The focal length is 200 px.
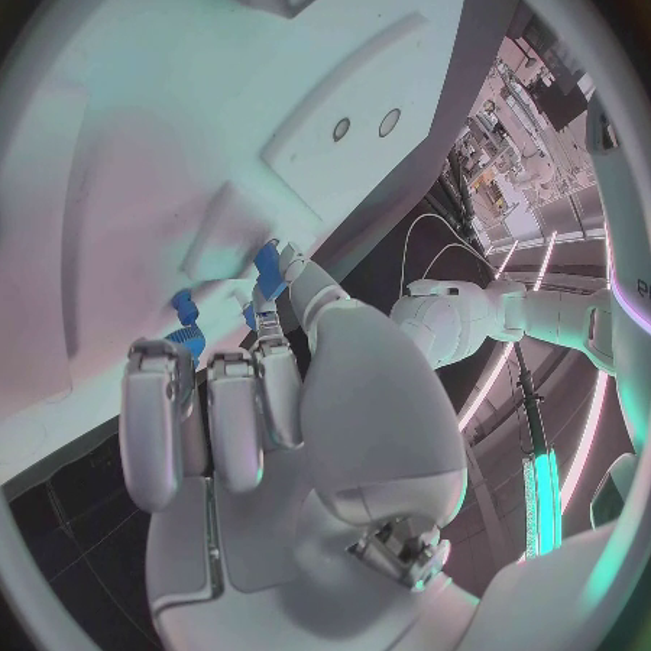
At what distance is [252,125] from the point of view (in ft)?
0.206

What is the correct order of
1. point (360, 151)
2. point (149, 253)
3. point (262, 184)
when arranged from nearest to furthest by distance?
point (149, 253)
point (262, 184)
point (360, 151)

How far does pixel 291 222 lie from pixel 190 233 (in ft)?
0.261

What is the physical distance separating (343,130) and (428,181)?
461 mm

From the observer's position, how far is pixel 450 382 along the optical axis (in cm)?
111.6

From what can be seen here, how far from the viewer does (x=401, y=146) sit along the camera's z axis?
158 mm

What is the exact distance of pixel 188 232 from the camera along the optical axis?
0.260 ft

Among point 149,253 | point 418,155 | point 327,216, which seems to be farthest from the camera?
point 418,155

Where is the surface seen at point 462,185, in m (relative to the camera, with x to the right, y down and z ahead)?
(0.458, -0.370, 0.497)

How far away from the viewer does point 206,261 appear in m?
0.098

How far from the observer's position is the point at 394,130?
0.409 ft

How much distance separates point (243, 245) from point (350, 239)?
0.242m

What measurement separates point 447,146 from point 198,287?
1.480 ft

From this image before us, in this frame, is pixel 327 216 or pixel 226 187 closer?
pixel 226 187

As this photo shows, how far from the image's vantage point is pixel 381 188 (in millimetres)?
230

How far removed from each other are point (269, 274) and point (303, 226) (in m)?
0.061

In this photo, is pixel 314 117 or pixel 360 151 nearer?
pixel 314 117

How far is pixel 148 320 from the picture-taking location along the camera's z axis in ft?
0.307

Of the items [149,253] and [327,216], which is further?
[327,216]

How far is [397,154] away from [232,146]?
0.174 meters

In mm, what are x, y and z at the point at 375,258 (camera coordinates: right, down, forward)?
(188, -202, 705)

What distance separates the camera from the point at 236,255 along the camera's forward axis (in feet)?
0.385

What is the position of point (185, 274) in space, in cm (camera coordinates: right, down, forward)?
(-8.4, -2.5, 9.8)
